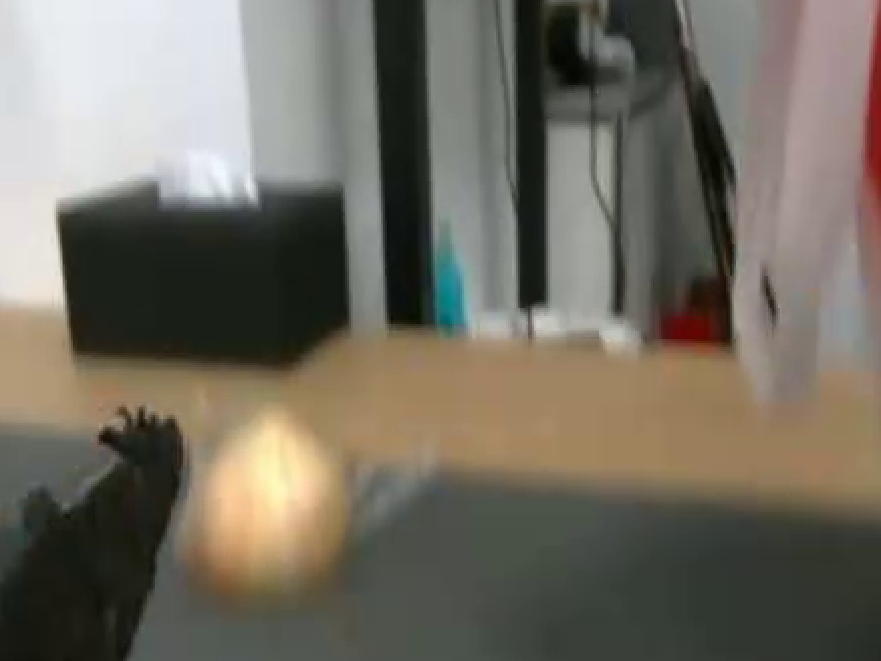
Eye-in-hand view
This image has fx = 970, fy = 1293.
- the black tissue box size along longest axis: 225 millimeters
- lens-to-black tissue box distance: 755 millimeters
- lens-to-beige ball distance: 454 millimeters
